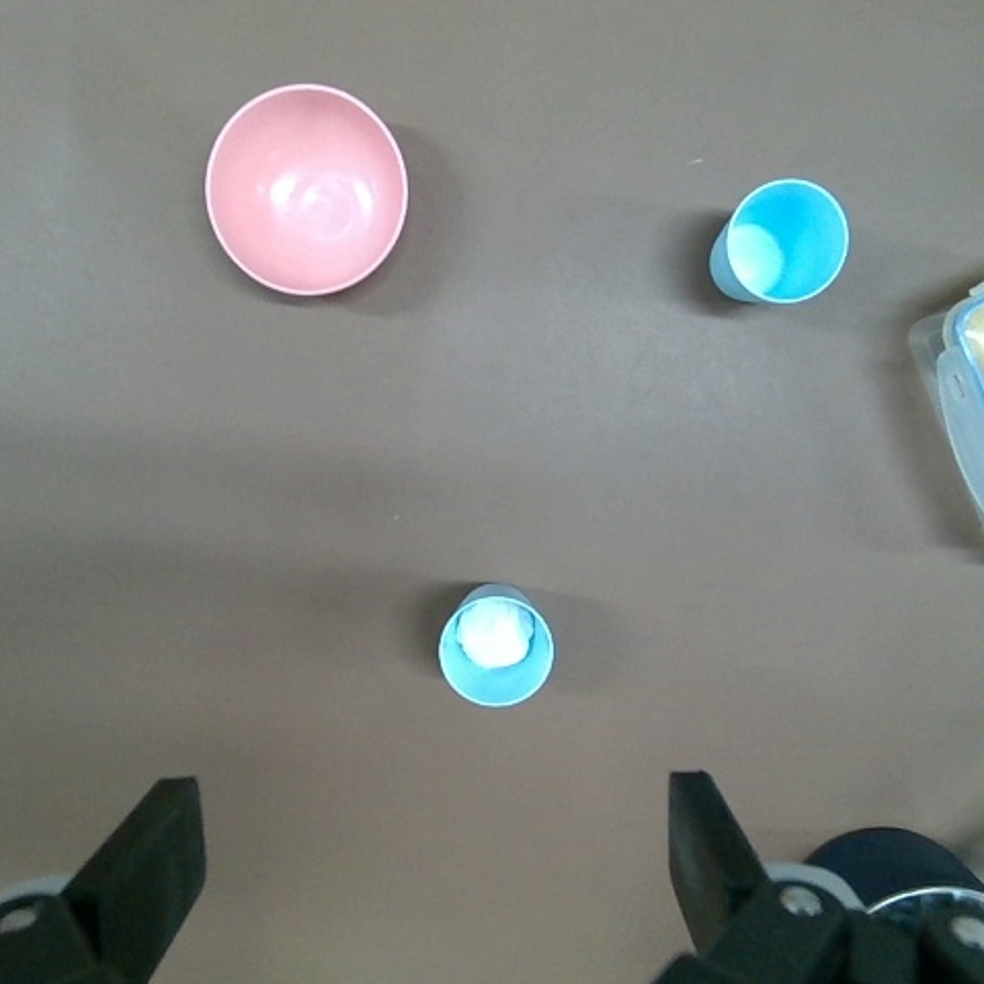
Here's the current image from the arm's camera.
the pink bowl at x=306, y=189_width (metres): 0.13
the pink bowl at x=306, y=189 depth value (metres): 0.55
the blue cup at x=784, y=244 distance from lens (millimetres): 557
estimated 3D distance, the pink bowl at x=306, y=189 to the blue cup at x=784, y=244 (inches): 13
